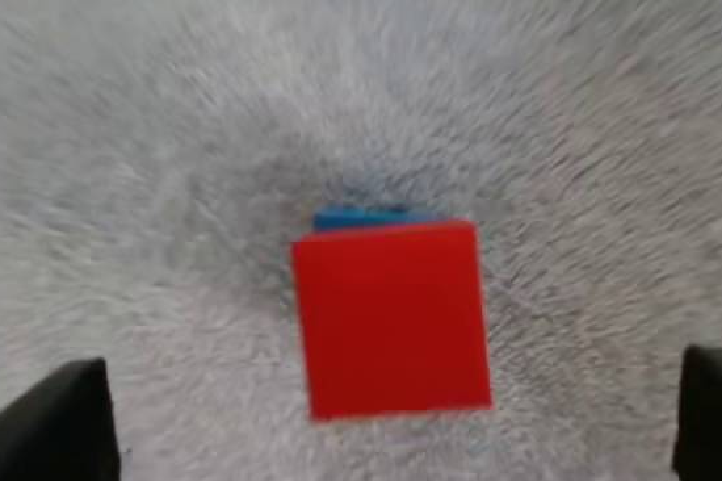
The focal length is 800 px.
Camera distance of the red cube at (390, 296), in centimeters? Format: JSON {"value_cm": 17.8}
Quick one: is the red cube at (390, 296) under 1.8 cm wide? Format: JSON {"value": false}
